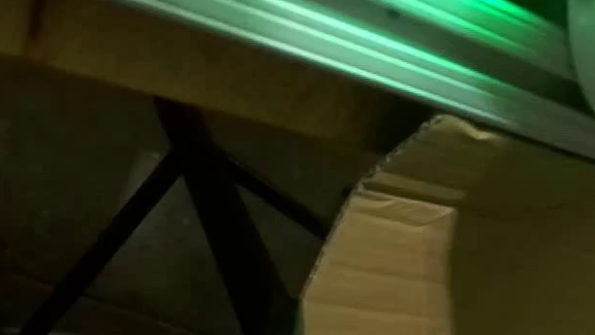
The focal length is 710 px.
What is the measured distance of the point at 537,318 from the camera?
1.126ft

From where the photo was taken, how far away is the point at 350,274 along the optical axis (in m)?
0.284

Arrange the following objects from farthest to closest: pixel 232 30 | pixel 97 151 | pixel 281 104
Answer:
1. pixel 97 151
2. pixel 281 104
3. pixel 232 30

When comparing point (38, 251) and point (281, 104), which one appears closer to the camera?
point (281, 104)

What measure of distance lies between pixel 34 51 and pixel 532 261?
22.6cm

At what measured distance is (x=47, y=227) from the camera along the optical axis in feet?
3.598

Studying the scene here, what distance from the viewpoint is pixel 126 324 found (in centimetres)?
121.6

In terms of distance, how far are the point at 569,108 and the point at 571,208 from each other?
0.250ft

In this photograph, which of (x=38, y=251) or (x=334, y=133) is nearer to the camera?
(x=334, y=133)

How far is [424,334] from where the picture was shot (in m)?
0.318

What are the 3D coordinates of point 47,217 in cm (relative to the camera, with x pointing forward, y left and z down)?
(109.1, 36.7, 7.7)

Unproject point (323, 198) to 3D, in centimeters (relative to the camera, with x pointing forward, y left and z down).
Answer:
(120.7, -4.5, 5.3)

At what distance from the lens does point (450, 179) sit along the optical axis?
0.882 ft

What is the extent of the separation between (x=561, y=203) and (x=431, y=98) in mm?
112

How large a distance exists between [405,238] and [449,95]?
7.5 centimetres

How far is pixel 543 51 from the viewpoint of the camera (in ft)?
0.779

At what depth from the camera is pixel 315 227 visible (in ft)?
3.010

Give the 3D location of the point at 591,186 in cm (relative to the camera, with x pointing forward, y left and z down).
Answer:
(29.8, -12.7, 0.8)

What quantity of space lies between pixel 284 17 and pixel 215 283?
1067mm

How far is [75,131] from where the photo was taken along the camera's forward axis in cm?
104.8

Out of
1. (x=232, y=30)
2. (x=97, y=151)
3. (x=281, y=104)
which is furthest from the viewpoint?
(x=97, y=151)

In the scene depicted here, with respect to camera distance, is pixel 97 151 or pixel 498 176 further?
pixel 97 151

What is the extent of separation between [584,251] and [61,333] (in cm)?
100.1
